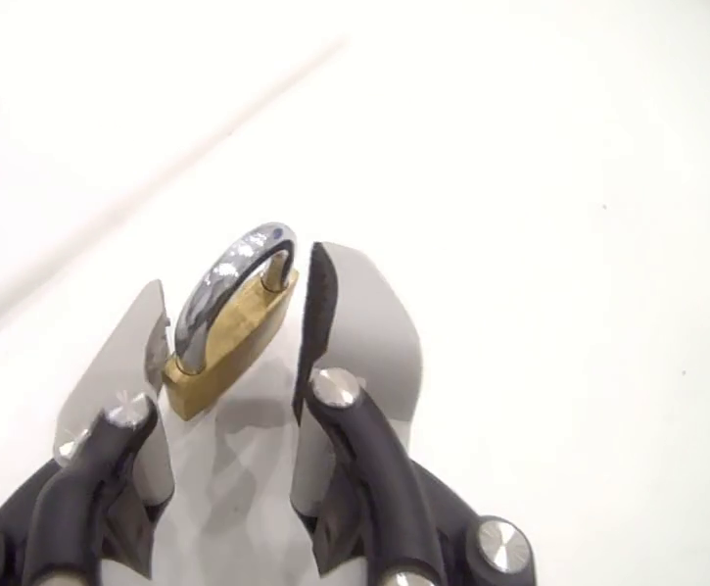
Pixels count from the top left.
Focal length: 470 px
Question: So which is further, the spot at <531, 319> or the spot at <585, 197>?
Answer: spot at <585, 197>

Question: Which is closest to the camera between the spot at <199, 476> and the spot at <622, 366>?
Answer: spot at <199, 476>

Question: What's the depth of the spot at <170, 220> in this frame, in centimetres? Leave out the unit.
Answer: 16.4

Question: Find the distance between the spot at <116, 305> and the camera. Give it in centimetres. Leave out the unit.
Answer: 14.5

